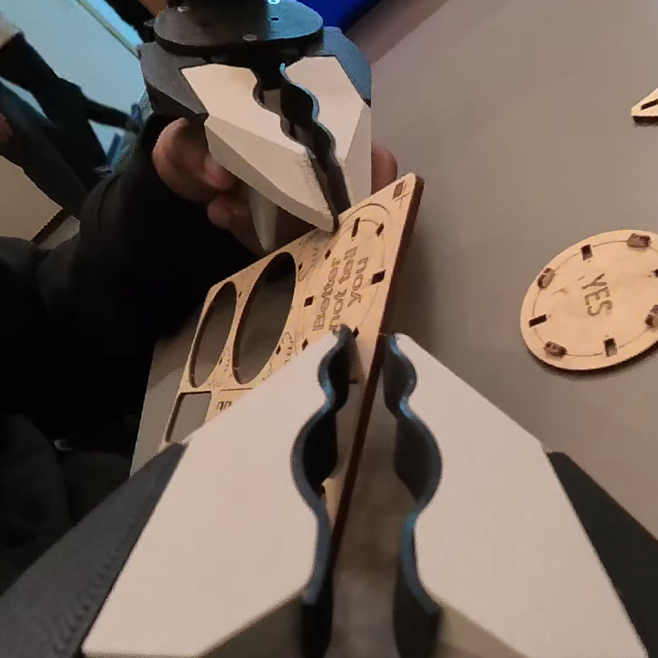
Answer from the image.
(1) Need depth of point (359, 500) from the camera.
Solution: Approximately 204mm.
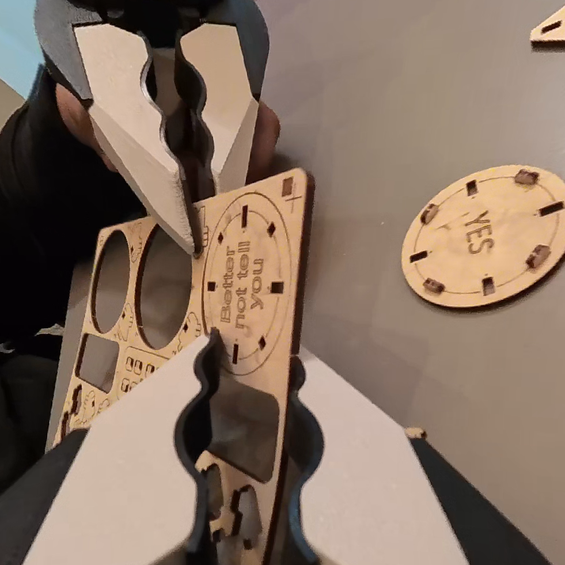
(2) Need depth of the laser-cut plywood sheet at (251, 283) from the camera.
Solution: Approximately 137mm.
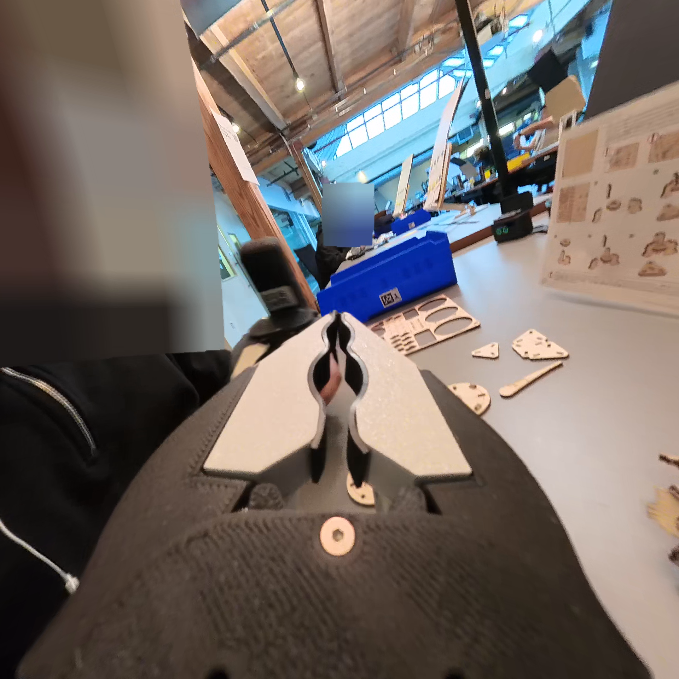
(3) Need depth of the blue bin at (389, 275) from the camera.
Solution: Approximately 569mm.
